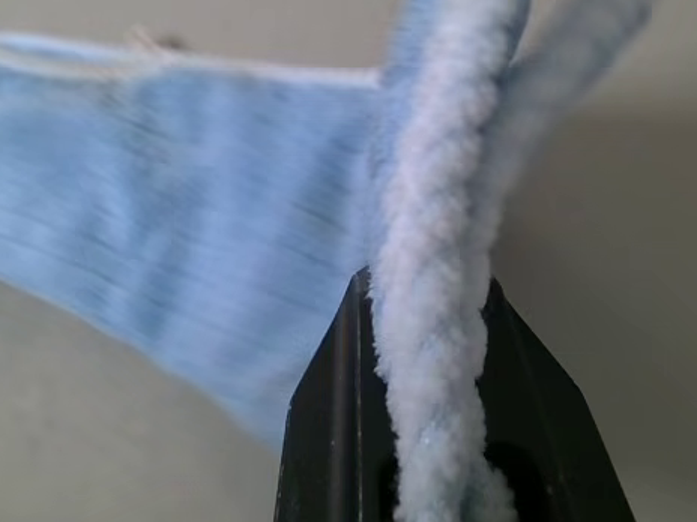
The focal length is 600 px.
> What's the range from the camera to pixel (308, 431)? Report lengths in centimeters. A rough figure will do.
6
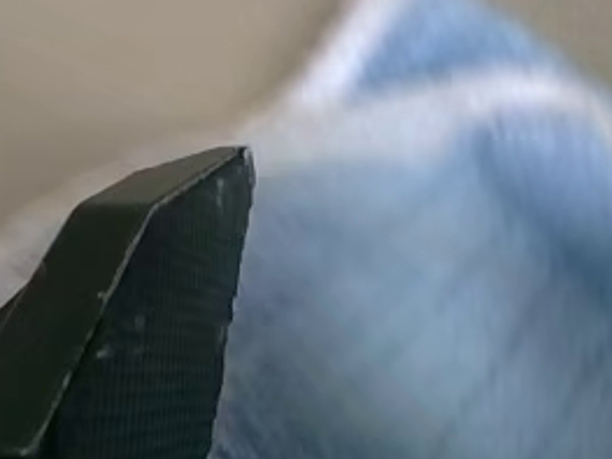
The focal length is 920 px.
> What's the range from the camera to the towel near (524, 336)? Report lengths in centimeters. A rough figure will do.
16
